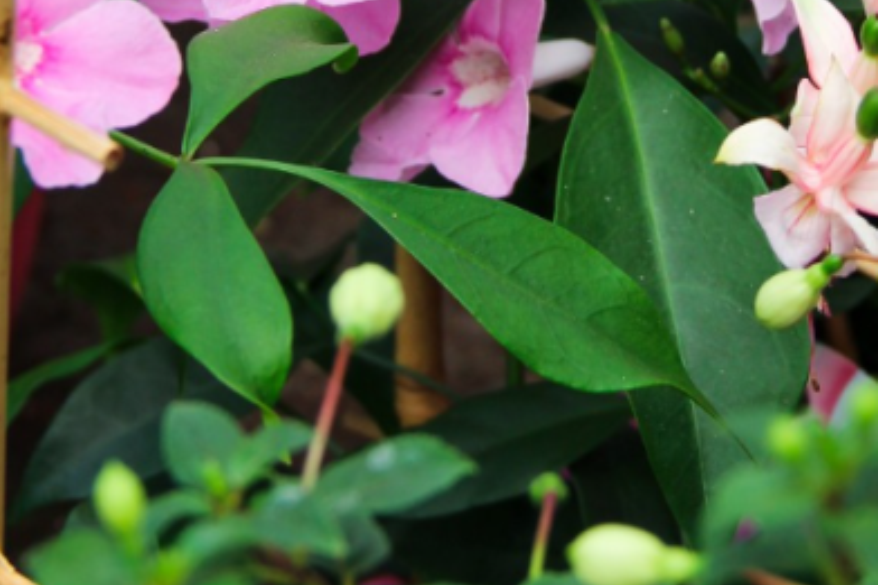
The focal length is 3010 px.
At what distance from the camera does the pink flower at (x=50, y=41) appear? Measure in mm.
709 mm.
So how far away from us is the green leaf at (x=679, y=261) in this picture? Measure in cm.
78.7 cm.
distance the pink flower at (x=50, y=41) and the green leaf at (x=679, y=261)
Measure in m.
0.187 m.
